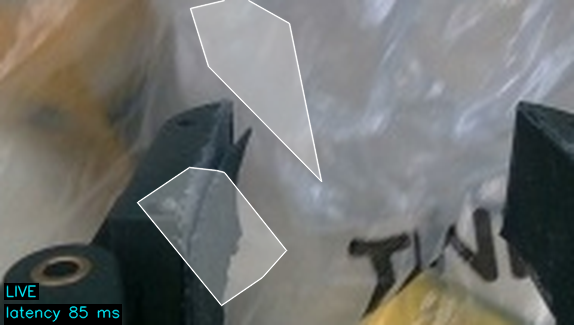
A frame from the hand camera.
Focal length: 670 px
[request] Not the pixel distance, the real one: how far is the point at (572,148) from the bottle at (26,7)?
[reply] The distance separating the point at (572,148) and the bottle at (26,7) is roughly 11.5 cm.
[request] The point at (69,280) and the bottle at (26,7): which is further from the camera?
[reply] Between the point at (69,280) and the bottle at (26,7), the object deeper in the scene is the bottle at (26,7).
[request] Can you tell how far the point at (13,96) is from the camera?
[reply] Relative to the camera, the point at (13,96) sits at a depth of 15.5 cm.
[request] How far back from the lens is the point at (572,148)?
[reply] The distance from the camera to the point at (572,148) comes out to 8.6 cm.
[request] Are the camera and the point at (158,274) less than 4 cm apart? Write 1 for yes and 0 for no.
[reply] 0
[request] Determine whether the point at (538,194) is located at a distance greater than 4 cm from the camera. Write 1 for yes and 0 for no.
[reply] 1
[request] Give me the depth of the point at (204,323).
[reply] The distance between the lens and the point at (204,323) is 8.2 cm.
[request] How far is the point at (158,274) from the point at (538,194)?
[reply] The straight-line distance between the point at (158,274) and the point at (538,194) is 5.4 cm.
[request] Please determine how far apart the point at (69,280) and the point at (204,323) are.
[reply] The distance separating the point at (69,280) and the point at (204,323) is roughly 1.9 cm.
